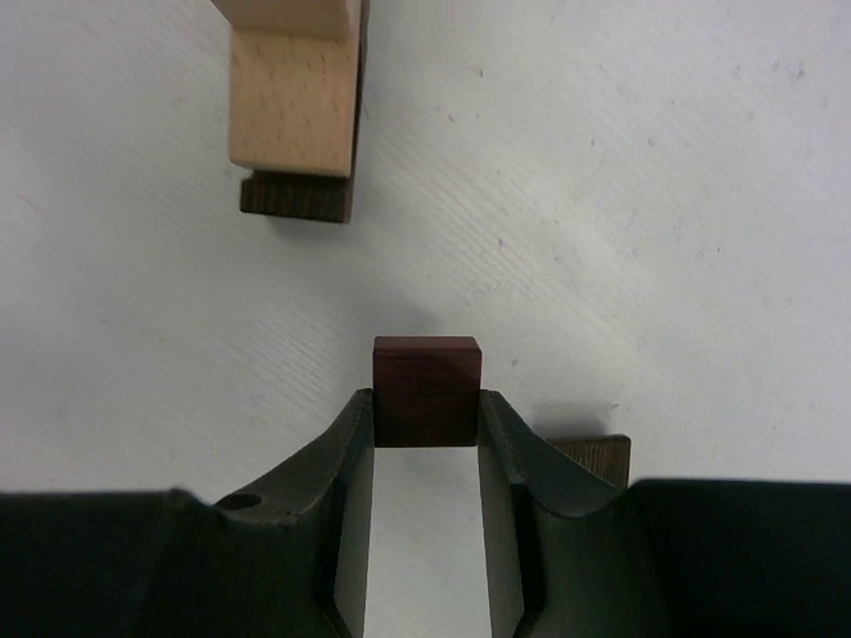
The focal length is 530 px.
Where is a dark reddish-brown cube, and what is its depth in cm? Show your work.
Pixel: (426, 387)
Endpoints: (427, 336), (427, 447)
Size in the image = 447 − 336 = 111 px
Physical size ≈ 3.1 cm
Distance = focal length × physical size / size in the image = 530 × 3.1 / 111 = 14.8 cm
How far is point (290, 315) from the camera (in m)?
0.17
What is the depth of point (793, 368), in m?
0.20
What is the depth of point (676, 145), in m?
0.17
